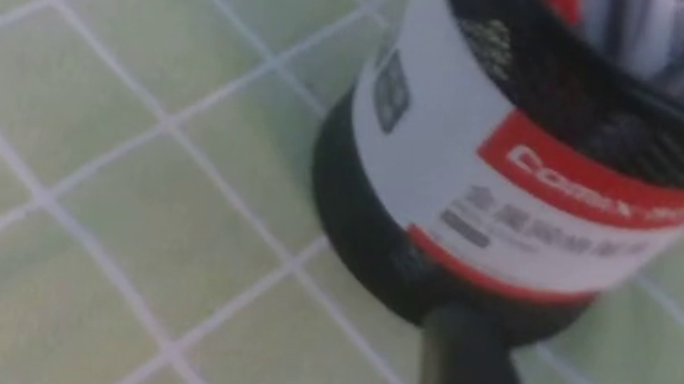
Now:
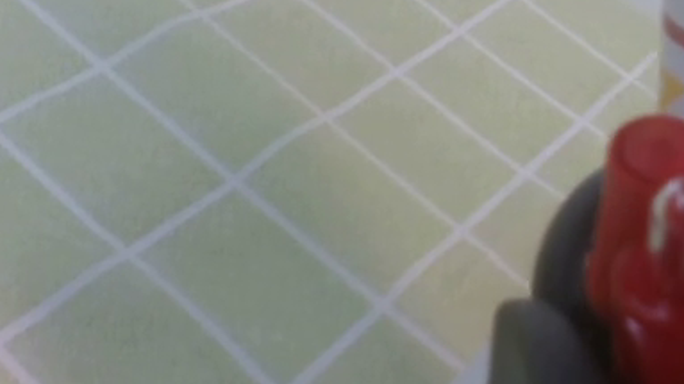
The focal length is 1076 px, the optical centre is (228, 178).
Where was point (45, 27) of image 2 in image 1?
out of view
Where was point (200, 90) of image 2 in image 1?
out of view
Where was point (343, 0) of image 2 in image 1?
out of view
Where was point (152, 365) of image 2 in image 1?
out of view
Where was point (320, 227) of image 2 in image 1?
out of view
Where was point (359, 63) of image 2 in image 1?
out of view
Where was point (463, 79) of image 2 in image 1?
out of view
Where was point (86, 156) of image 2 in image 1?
out of view
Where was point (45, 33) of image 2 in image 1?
out of view
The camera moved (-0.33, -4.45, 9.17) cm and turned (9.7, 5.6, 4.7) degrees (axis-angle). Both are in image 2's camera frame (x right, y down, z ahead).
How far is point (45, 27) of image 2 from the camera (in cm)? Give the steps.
Match in image 1: out of view, so can't triangulate
Depth by eye: about 28.2 cm
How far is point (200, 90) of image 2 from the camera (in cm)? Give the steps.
Match in image 1: out of view, so can't triangulate
Depth by eye: about 28.4 cm
